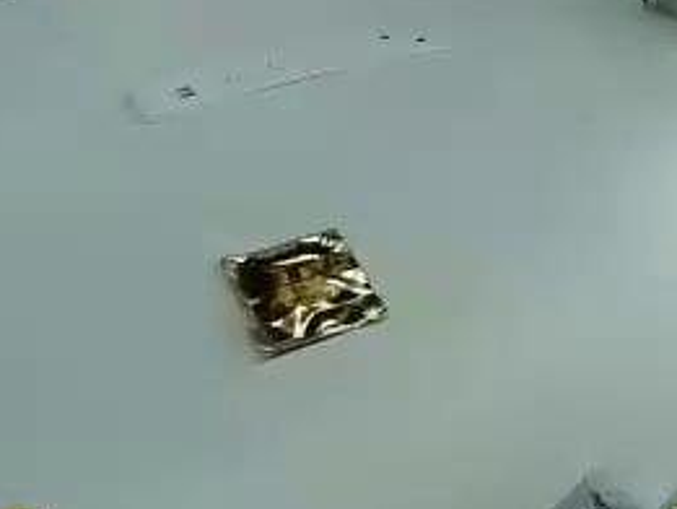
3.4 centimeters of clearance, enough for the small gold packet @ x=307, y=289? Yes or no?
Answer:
no
